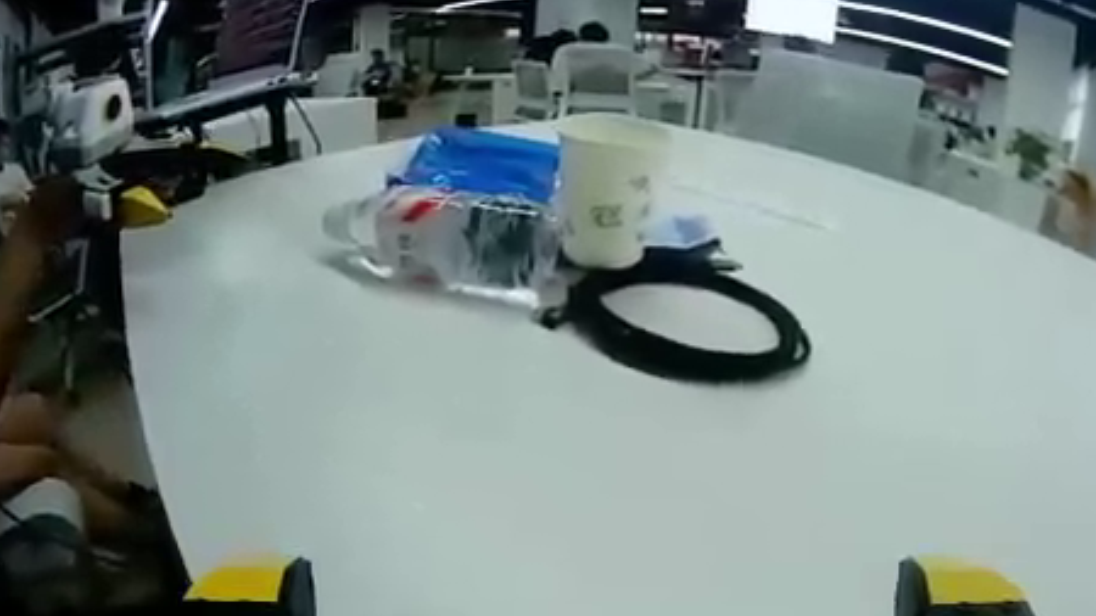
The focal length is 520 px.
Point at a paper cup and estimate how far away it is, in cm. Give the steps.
Position in the image: (610, 191)
Endpoints: (556, 191), (658, 191)
Span in pixels = 658 - 556 = 102 px
Real span ≈ 6.1 cm
Depth = focal length × real span / span in pixels = 520 × 6.1 / 102 = 31.1 cm
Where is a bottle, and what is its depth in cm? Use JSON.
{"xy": [439, 247], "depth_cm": 30.4}
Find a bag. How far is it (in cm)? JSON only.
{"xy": [481, 161], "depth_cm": 38.0}
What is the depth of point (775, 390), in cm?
25.3
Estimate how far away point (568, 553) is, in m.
0.161
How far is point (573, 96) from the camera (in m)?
2.974
